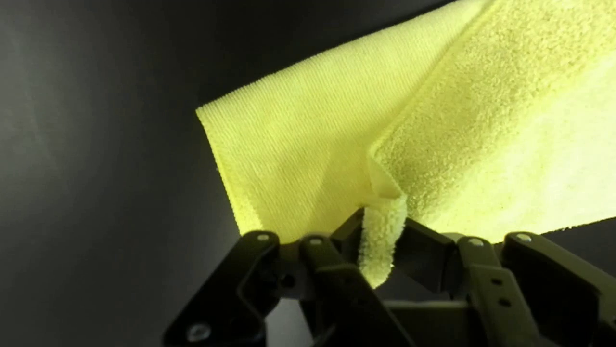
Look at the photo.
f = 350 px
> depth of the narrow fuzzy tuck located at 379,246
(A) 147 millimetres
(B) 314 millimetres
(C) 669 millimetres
A
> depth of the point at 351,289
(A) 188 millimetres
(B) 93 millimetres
B
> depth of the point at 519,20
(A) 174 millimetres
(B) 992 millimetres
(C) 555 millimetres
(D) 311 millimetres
A
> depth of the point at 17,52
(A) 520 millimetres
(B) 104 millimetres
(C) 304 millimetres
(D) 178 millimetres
D
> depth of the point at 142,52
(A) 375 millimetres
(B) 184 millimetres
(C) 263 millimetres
B
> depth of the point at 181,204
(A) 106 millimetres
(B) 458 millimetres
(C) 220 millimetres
C
